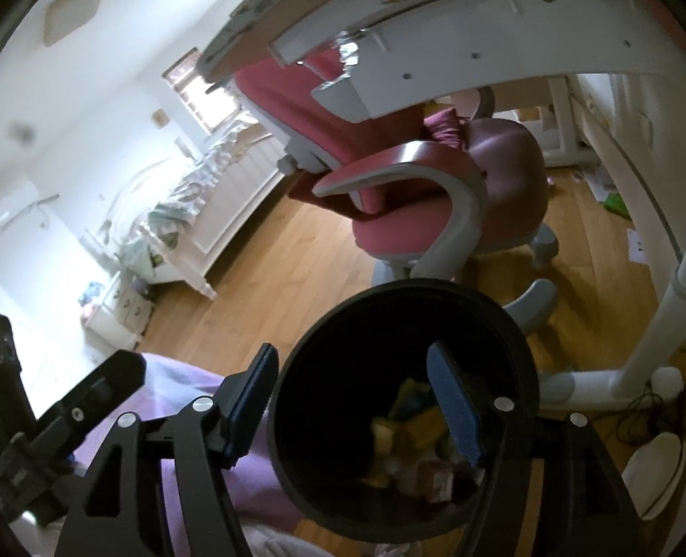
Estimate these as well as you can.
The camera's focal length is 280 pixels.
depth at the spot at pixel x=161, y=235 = 143.8 centimeters
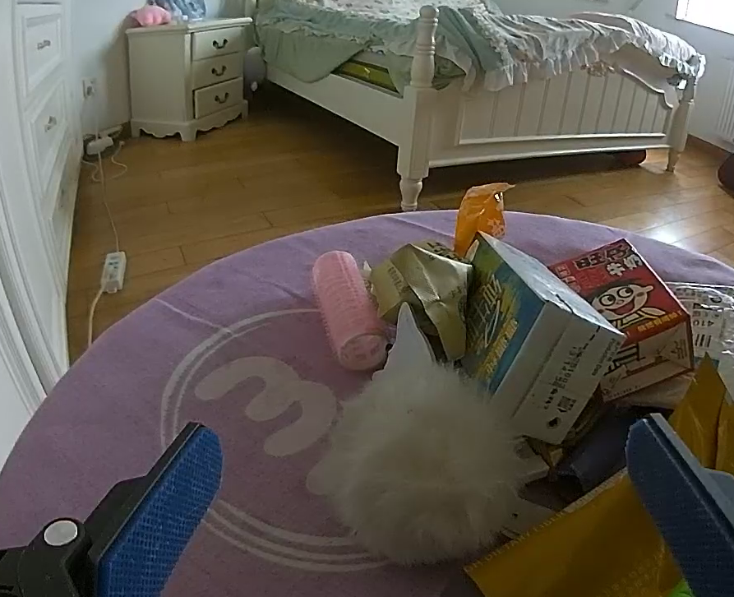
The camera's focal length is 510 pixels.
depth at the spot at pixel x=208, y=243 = 152.5 centimeters
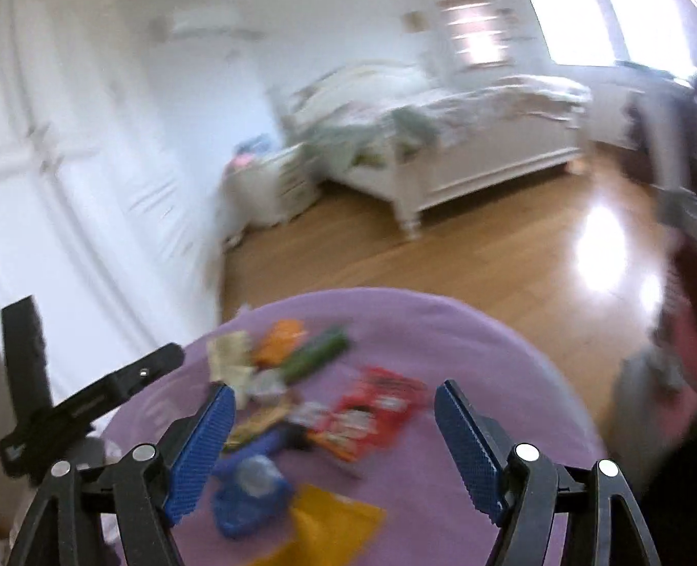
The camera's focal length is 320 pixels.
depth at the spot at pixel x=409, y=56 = 305.7 centimeters
